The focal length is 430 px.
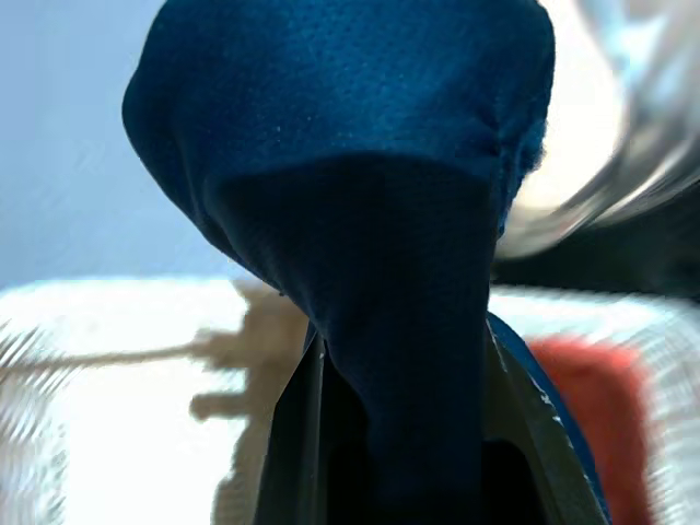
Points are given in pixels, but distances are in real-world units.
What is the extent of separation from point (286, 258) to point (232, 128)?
0.021 m

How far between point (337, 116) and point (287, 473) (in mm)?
54

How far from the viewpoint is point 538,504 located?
62mm

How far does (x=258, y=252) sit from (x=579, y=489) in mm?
61

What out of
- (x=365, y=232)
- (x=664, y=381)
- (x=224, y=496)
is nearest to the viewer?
(x=365, y=232)

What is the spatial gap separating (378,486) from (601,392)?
0.272 metres

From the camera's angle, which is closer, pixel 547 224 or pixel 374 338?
pixel 374 338

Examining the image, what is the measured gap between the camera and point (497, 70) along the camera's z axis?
0.202 feet

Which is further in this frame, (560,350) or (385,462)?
(560,350)

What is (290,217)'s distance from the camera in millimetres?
63

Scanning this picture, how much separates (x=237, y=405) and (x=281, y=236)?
0.618 feet

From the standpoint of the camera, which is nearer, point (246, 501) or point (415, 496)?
point (415, 496)

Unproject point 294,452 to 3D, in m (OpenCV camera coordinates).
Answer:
(-0.008, 0.030, 0.069)

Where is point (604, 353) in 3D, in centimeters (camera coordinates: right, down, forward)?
(17.6, 5.9, 28.9)

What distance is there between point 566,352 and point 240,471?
0.712 ft

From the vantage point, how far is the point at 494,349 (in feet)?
0.265

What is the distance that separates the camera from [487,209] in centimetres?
6.4

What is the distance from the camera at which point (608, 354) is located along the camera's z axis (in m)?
0.290

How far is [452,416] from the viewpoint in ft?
0.221

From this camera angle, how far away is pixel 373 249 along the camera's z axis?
62 millimetres

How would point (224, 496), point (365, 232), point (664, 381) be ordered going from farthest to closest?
point (664, 381)
point (224, 496)
point (365, 232)

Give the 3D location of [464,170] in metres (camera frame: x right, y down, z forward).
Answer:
(0.016, -0.014, 0.060)

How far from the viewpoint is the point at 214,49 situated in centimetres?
6.1
